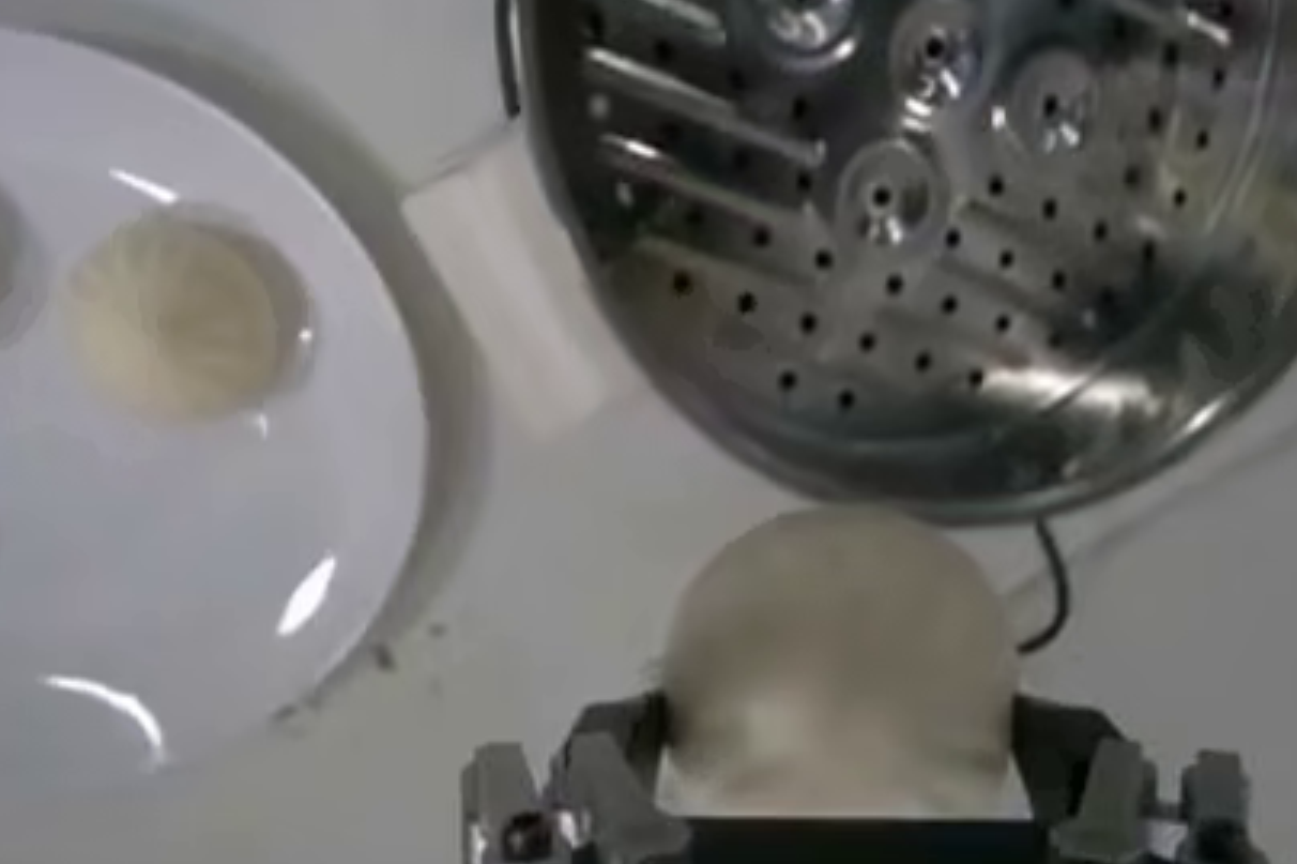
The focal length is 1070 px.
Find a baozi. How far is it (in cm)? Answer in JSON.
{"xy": [836, 663], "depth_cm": 22.7}
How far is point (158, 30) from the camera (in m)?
0.42
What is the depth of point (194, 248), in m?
0.43
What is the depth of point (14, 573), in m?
0.46
